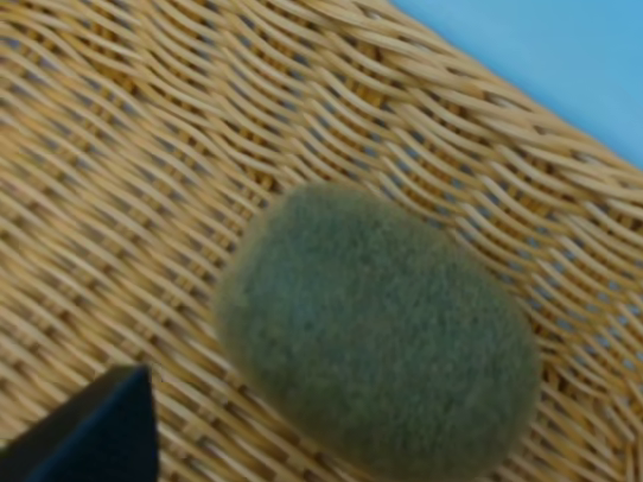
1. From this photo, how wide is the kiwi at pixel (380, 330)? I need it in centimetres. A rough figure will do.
Looks like 7 centimetres.
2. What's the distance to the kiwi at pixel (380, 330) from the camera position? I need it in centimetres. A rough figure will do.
About 15 centimetres.
